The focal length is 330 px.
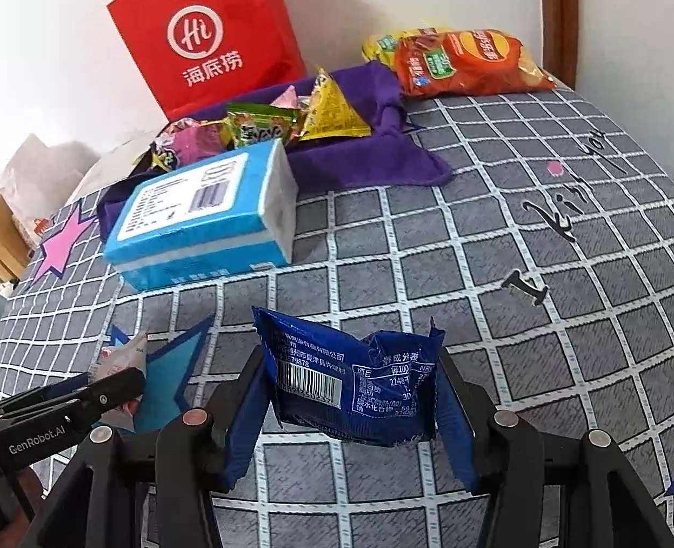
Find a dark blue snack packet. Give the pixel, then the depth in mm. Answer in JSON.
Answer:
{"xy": [352, 384], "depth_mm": 100}

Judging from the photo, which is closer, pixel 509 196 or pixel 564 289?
pixel 564 289

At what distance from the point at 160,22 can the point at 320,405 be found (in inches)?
19.57

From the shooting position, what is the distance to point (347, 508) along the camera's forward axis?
131 mm

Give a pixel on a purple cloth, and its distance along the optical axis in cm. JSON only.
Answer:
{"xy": [371, 154], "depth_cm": 25.1}

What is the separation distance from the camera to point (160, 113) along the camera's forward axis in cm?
53.0

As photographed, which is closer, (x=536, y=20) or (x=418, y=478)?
(x=418, y=478)

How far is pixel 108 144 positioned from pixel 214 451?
2.474 feet

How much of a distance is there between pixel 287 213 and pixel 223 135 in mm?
148

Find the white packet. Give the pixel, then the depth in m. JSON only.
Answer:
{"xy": [123, 359], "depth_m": 0.185}

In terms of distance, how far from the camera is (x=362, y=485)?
0.447 ft

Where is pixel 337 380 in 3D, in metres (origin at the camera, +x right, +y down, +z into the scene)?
(0.000, 0.033, 0.100)

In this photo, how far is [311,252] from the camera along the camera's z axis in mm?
238

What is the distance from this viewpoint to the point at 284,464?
0.149m

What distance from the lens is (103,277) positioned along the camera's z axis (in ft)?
0.963

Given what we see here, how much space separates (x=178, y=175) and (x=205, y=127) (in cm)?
8.3

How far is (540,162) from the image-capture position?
0.237 meters

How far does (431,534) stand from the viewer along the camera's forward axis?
0.114 m

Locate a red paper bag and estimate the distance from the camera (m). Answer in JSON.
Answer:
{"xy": [209, 46], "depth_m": 0.354}

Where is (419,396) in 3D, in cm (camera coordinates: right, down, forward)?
(2.6, 3.9, 9.9)

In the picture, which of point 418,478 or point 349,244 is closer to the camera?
point 418,478
